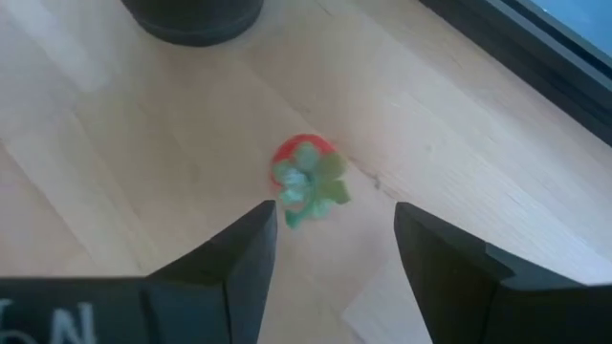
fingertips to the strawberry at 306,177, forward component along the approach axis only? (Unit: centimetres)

Roughly 1.9 centimetres ahead of the tips.

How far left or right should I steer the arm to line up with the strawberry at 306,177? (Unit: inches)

Estimate: 0.4 inches left.

